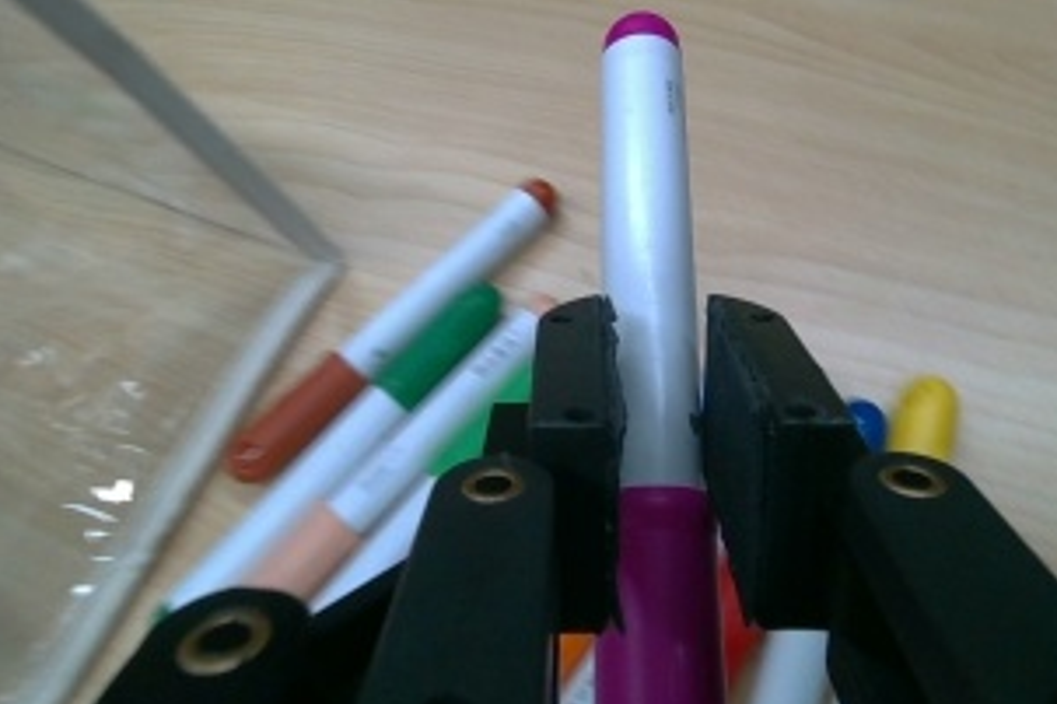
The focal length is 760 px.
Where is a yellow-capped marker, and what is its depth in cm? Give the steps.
Location: (922, 418)
Endpoints: (895, 411), (957, 421)
Size in pixels = √((957 - 895)² + (421 - 411)²) = 63 px
Actual size ≈ 1.6 cm
Depth = focal length · actual size / size in pixels = 760 · 1.6 / 63 = 19.3 cm
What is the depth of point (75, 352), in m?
0.267
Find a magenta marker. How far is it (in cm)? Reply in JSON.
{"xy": [659, 681], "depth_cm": 8.9}
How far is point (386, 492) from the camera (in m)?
0.213
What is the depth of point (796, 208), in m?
0.254
